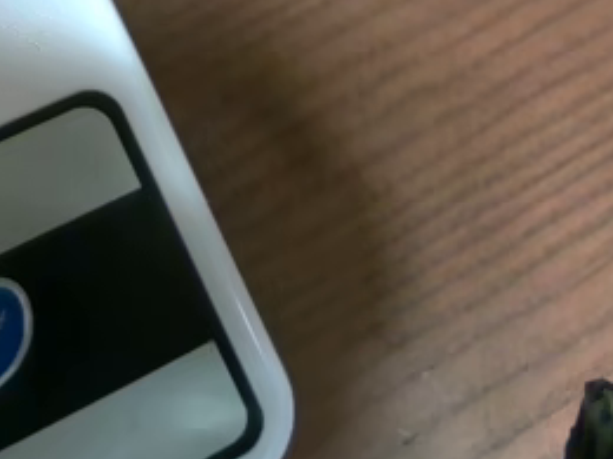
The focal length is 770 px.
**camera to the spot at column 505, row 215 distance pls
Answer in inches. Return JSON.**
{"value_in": 5.6}

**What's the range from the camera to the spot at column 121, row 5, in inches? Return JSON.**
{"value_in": 4.8}

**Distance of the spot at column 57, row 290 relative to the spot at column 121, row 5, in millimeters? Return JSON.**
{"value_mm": 51}

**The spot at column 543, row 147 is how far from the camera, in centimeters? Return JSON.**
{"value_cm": 14.4}

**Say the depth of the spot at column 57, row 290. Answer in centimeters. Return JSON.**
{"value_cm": 10.0}

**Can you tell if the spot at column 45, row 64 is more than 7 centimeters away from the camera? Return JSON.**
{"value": true}

